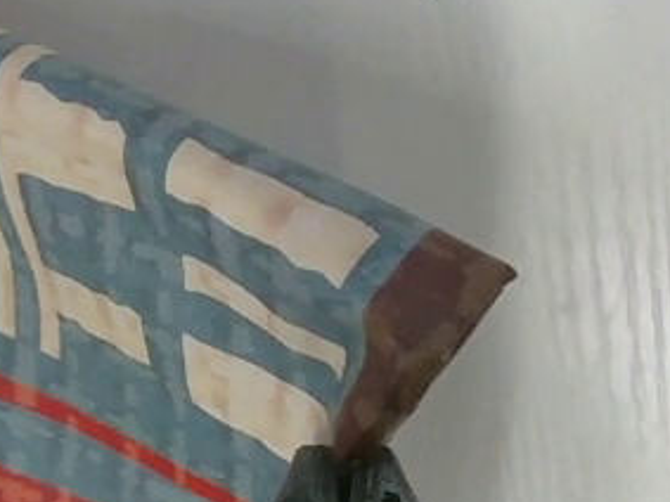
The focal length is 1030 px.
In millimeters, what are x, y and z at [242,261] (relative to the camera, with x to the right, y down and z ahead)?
(-14, 2, 159)

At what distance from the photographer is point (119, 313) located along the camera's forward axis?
18.2 centimetres

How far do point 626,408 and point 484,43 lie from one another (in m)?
0.077

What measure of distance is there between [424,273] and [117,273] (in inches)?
2.39

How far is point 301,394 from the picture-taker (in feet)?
0.530

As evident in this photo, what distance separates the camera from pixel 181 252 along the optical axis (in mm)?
168

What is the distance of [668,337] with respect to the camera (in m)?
0.200

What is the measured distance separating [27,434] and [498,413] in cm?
9.4

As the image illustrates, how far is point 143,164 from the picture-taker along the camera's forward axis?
165 millimetres

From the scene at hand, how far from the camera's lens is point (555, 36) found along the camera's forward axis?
7.70 inches

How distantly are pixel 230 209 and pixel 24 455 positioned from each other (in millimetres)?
76

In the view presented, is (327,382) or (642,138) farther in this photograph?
(642,138)

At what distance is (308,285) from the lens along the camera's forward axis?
15.1 centimetres

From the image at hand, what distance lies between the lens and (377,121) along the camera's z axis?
0.203 m

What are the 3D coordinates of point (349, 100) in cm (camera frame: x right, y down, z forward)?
(0.3, -2.9, 20.3)

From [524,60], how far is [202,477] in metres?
0.099

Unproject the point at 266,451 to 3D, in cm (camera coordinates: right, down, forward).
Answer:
(-1.2, 3.5, 17.4)

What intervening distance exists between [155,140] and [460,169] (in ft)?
0.214

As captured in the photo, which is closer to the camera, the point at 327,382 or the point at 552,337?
the point at 327,382

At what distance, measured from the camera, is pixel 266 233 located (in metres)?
0.154
